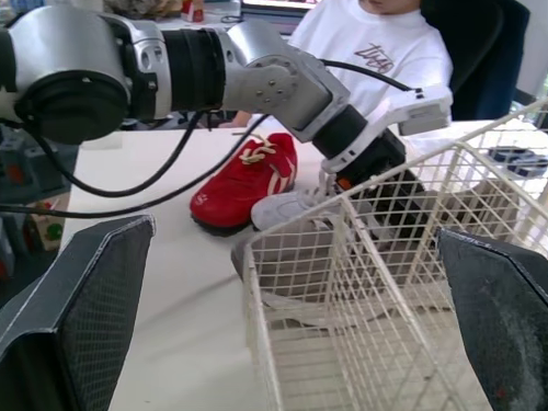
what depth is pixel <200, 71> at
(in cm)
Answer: Approx. 30.1 centimeters
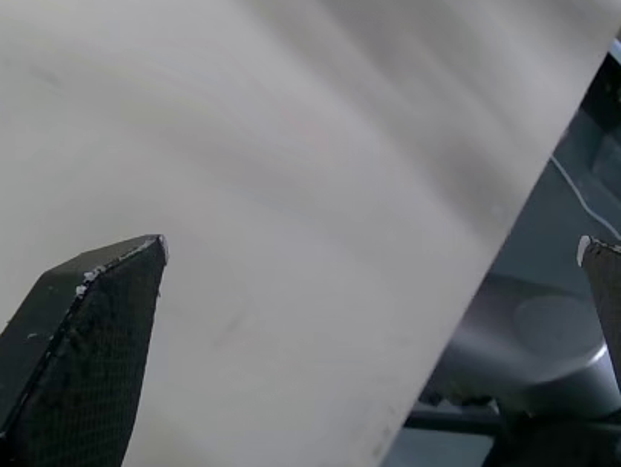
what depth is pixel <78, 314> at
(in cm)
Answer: Approx. 7.0 centimeters
